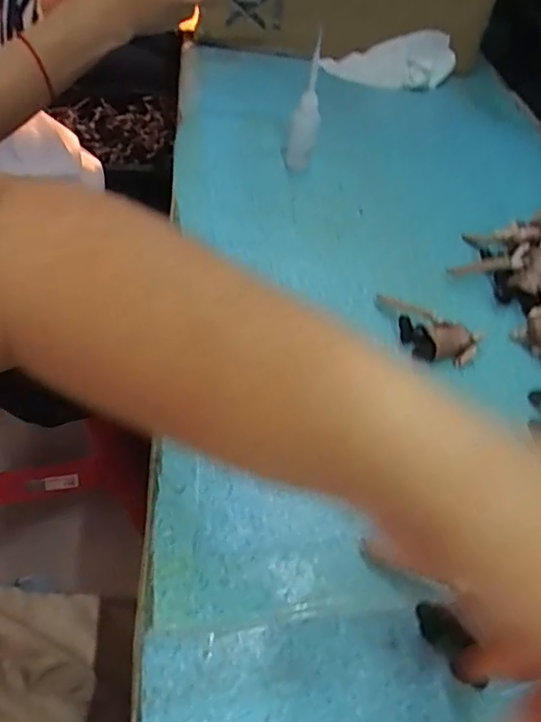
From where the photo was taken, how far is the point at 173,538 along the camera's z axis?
28.1 cm

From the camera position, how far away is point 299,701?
23.7 centimetres

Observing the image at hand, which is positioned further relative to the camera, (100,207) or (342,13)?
(342,13)

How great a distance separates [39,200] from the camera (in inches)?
8.84

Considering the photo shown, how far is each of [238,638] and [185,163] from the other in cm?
42.7

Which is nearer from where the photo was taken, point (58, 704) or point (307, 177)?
point (58, 704)

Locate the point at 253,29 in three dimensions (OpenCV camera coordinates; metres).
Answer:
(-0.021, -0.407, 0.691)

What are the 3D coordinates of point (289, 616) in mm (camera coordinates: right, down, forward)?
(9, 118, 260)

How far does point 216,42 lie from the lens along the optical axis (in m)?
0.699

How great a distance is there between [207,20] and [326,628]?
2.268 feet

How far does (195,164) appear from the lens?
532mm

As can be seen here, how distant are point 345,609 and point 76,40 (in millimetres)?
458

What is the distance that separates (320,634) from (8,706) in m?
0.227

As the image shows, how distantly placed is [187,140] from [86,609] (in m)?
0.429

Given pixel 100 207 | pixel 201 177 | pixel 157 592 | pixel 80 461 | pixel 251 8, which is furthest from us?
pixel 80 461

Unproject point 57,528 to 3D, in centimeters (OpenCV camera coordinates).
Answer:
(-41.1, 32.3, 108.3)

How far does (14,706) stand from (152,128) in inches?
35.15

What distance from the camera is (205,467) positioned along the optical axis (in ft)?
1.008

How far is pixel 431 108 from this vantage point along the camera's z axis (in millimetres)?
661

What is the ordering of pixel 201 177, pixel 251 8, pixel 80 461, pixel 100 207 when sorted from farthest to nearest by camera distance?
1. pixel 80 461
2. pixel 251 8
3. pixel 201 177
4. pixel 100 207

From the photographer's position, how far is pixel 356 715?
23.6cm

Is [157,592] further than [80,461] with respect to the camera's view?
No

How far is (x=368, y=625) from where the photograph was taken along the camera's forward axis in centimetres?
25.9
